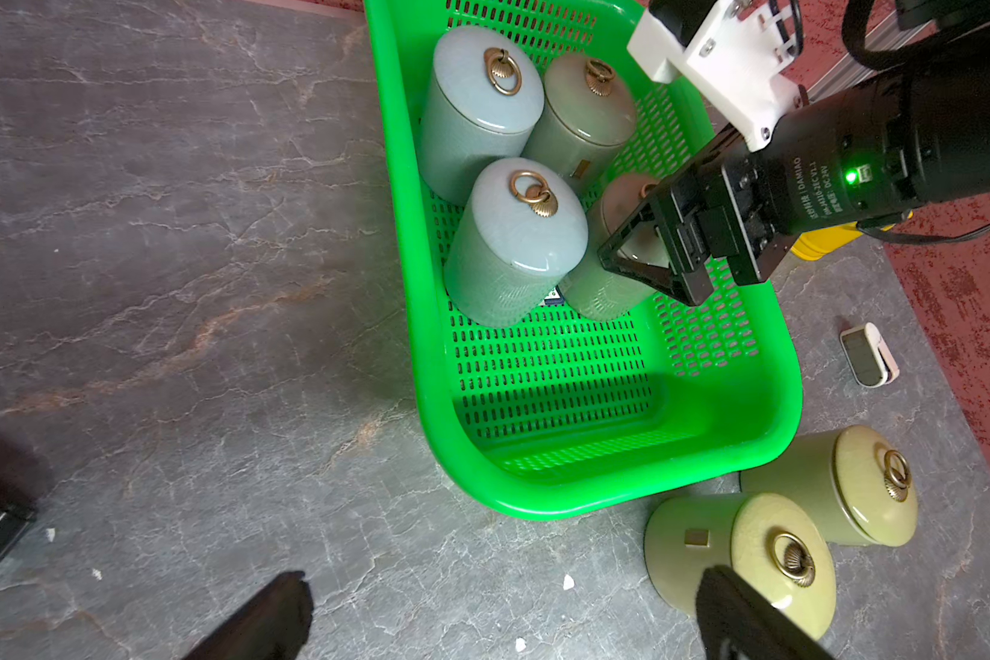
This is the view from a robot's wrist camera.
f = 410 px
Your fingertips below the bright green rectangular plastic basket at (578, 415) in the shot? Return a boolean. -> true
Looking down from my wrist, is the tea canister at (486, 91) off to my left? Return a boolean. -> true
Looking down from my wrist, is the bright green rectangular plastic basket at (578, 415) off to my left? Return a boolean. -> false
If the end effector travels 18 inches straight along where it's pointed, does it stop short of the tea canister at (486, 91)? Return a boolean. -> false
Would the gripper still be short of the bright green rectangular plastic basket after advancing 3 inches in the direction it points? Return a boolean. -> true
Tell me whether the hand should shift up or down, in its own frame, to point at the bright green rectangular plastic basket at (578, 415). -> down
